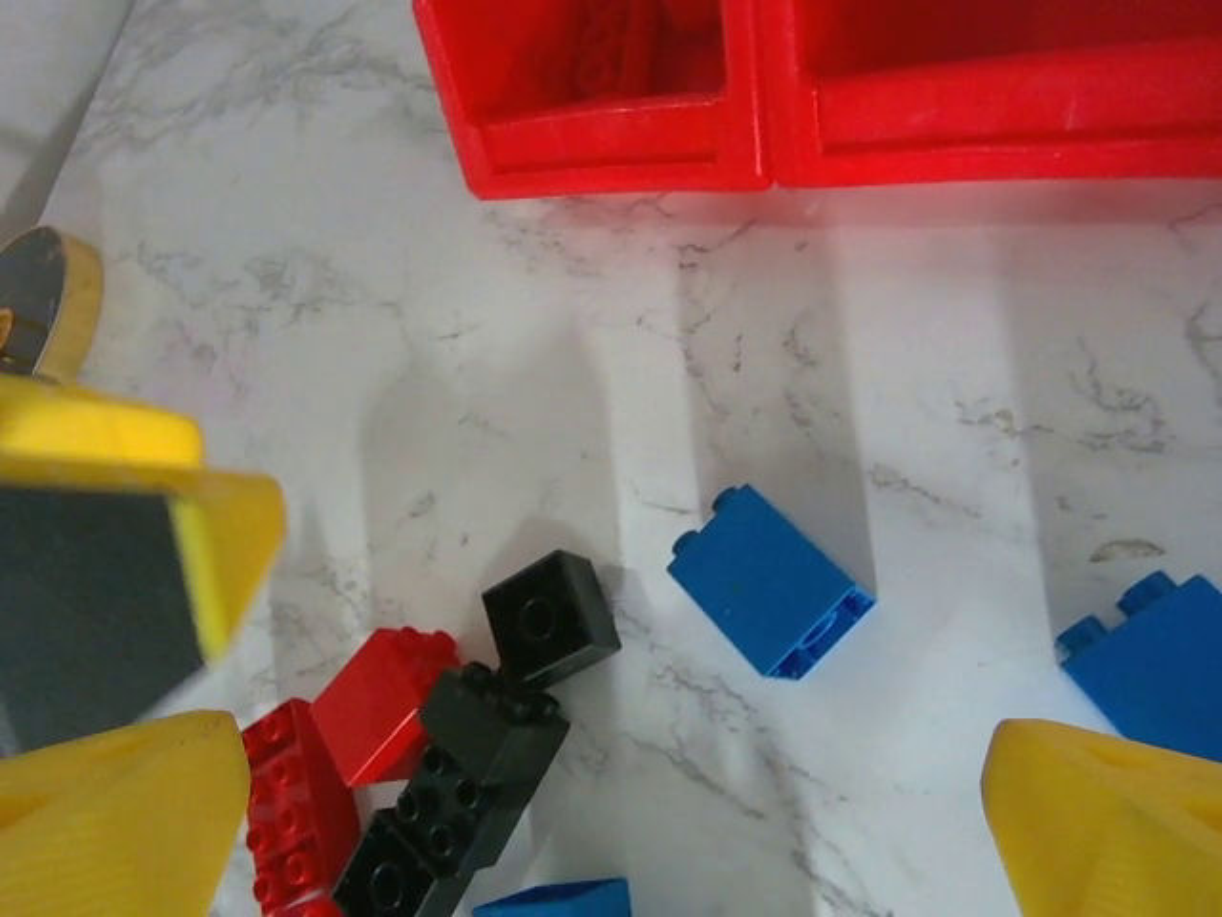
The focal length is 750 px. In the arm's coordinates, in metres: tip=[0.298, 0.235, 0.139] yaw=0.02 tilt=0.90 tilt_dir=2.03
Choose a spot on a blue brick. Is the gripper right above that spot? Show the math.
Blue brick: pixel (770, 579)
Where the gripper would land: (842, 750)
Gap right in the picture ≈ -0.006 m
Gap up in the picture ≈ 0.040 m
Picture right, in the arm's axes = (cos(yaw), sin(yaw)) = (cos(0.02), sin(0.02)) = (1.000, 0.020)
Picture up, in the arm's axes = (-sin(yaw), cos(yaw)) = (-0.020, 1.000)
Move = gap right × picture right + gap up × picture up = -0.006 × (1.000, 0.020) + 0.040 × (-0.020, 1.000) = (-0.007, 0.040) m
Target = tip + move = (0.298, 0.235) + (-0.007, 0.040) = (0.291, 0.275) m
Length of the move = √((-0.007)² + 0.040²) = 0.041 m
Lined up (within 0.02 m)? 0.041 ≥ 0.02, so no
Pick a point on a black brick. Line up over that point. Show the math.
Black brick: pixel (550, 618)
Where the gripper would land: (842, 750)
Gap right in the picture ≈ -0.076 m
Gap up in the picture ≈ 0.037 m
Picture right, in the arm's axes = (cos(yaw), sin(yaw)) = (cos(0.02), sin(0.02)) = (1.000, 0.020)
Picture up, in the arm's axes = (-sin(yaw), cos(yaw)) = (-0.020, 1.000)
Move = gap right × picture right + gap up × picture up = -0.076 × (1.000, 0.020) + 0.037 × (-0.020, 1.000) = (-0.077, 0.035) m
Target = tip + move = (0.298, 0.235) + (-0.077, 0.035) = (0.221, 0.270) m
Length of the move = √((-0.077)² + 0.035²) = 0.085 m
Lined up to begin with (within 0.02 m)? 0.085 ≥ 0.02, so no
